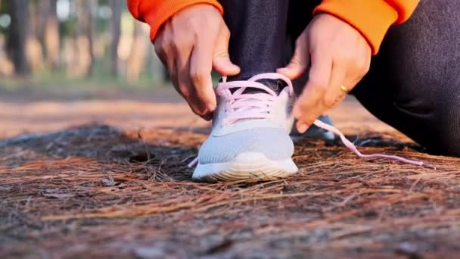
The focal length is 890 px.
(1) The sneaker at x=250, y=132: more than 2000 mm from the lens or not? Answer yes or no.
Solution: No
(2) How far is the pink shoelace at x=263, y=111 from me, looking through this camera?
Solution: The camera is 89.9 cm from the pink shoelace at x=263, y=111.
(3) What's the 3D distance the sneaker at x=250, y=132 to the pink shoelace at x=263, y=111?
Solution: Straight line: 3.4 cm.
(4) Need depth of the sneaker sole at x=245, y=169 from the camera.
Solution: Estimated at 85.2 cm.
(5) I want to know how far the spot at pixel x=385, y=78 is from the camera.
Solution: Close to 106.8 cm.
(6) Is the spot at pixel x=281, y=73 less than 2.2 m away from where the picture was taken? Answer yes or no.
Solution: Yes
